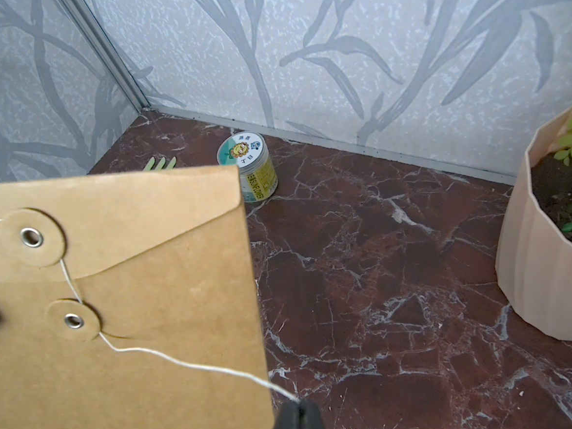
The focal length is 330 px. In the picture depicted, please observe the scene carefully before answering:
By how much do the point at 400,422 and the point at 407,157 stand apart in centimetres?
39.9

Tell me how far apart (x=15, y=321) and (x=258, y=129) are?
0.613 meters

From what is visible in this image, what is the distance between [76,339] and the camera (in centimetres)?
15.8

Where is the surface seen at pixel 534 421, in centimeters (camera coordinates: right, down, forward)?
(26.8, 20.7, 33.8)

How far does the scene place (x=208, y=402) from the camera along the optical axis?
177mm

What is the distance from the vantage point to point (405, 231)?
1.628ft

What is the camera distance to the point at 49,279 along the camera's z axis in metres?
0.143

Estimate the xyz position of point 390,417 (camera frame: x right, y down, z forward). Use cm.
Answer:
(12.2, 22.0, 37.1)

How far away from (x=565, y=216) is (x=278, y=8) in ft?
1.513

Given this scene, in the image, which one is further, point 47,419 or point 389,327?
point 389,327

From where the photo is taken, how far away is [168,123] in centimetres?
79.6

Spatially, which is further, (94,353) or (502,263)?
(502,263)

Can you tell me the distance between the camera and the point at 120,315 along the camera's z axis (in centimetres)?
15.4

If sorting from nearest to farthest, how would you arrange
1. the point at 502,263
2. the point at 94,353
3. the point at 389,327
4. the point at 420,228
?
the point at 94,353 → the point at 502,263 → the point at 389,327 → the point at 420,228

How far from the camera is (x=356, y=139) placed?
25.03 inches

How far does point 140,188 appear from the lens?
0.129 m

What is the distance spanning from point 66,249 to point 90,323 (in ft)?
0.122
